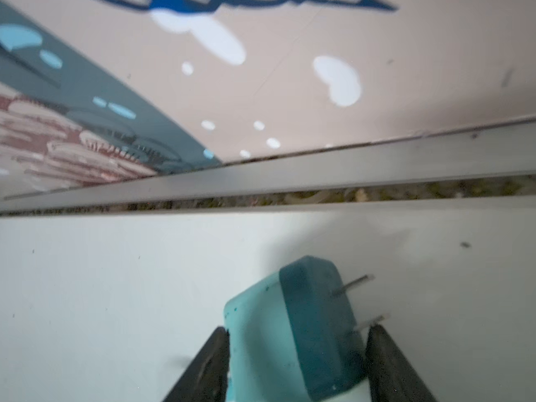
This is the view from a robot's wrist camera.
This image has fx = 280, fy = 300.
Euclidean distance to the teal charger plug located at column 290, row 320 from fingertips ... 0.010m
